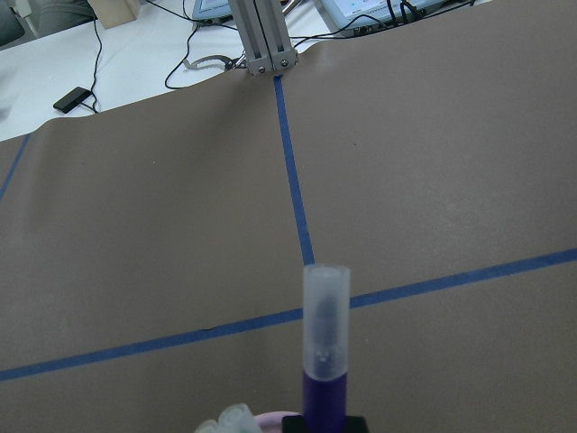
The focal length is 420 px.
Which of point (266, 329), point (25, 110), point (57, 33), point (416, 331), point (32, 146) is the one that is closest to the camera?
point (416, 331)

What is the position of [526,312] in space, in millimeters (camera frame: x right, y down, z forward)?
(176, 72, 306)

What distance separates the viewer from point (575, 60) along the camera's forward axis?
457 mm

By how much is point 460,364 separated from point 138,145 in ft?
1.523

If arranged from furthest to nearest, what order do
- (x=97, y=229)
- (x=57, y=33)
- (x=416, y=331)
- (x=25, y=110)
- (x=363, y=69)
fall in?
(x=57, y=33) > (x=25, y=110) > (x=363, y=69) > (x=97, y=229) > (x=416, y=331)

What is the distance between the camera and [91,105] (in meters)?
0.878

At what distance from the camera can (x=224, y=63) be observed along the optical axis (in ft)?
2.798

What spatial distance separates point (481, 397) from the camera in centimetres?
27.9

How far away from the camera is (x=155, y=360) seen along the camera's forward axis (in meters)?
0.355

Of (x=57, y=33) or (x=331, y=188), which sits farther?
(x=57, y=33)

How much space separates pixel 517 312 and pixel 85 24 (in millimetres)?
1295

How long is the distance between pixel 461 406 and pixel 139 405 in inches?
9.57

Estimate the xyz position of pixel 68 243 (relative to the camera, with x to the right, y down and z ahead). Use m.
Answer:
(-0.250, 0.032, 0.473)

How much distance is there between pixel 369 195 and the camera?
1.348 ft

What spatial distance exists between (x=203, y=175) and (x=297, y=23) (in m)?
0.535

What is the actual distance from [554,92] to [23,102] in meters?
1.052

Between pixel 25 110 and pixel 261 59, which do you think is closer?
pixel 261 59

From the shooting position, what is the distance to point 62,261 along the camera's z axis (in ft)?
1.502

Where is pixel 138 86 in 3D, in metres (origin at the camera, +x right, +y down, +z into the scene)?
(-0.319, -0.273, 0.881)

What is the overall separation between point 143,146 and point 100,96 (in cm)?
42.9

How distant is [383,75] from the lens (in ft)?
1.721

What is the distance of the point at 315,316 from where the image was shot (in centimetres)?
14.6

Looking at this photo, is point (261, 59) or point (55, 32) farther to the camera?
point (55, 32)
